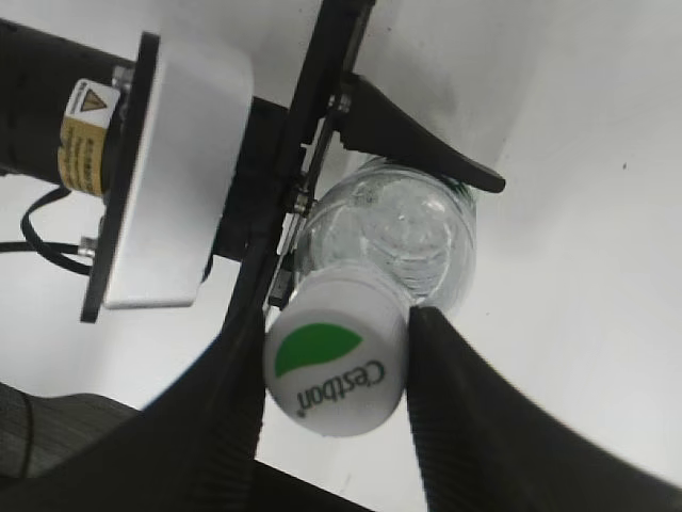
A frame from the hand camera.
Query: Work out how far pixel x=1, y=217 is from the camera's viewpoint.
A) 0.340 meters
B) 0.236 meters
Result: A
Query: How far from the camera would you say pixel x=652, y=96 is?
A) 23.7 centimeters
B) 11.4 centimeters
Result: A
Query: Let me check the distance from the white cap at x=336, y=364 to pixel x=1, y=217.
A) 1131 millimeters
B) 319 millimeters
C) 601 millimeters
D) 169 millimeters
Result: B
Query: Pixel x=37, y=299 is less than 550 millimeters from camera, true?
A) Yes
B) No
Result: A
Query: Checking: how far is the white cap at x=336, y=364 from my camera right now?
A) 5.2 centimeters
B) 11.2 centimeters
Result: B
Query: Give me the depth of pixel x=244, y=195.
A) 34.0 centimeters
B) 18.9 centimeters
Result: B
